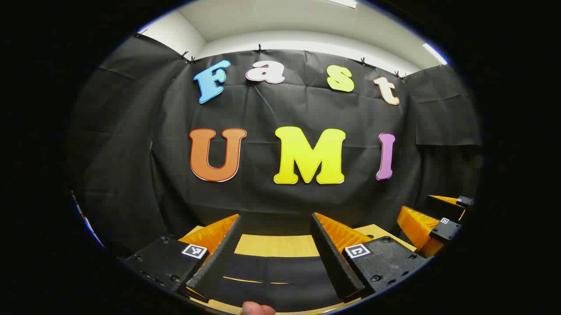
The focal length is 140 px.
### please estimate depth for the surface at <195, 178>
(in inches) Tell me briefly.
From where the picture was taken, the surface at <195, 178> is about 24.9 inches away.

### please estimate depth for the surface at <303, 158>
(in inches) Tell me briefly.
From where the picture was taken, the surface at <303, 158> is about 25.4 inches away.

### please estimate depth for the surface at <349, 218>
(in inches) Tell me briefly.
From where the picture was taken, the surface at <349, 218> is about 25.7 inches away.

